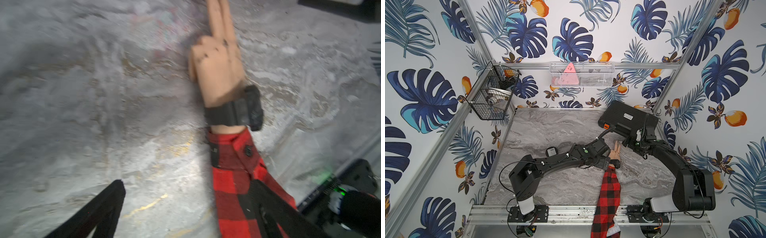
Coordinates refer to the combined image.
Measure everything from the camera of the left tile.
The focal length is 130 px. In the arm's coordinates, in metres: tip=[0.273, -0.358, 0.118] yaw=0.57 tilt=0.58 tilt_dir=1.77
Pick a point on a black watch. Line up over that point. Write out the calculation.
Black watch: at (236, 111)
Going straight down, the gripper lands at: (171, 154)
Offset right in the image ≈ 0.065 m
Offset up in the image ≈ 0.055 m
Image right, in the arm's axes = (cos(yaw), sin(yaw)) = (cos(0.57), sin(0.57)) = (0.842, 0.540)
Image up, in the arm's axes = (-sin(yaw), cos(yaw)) = (-0.540, 0.842)
Move = offset right · image right + offset up · image up = 0.065 · (0.842, 0.540) + 0.055 · (-0.540, 0.842) = (0.025, 0.081) m
Target = tip + move = (0.273, -0.358) + (0.025, 0.081) = (0.298, -0.277) m
Distance to move = √(0.025² + 0.081²) = 0.085 m
Lined up before moving (within 0.02 m)? 0.085 ≥ 0.02, so no
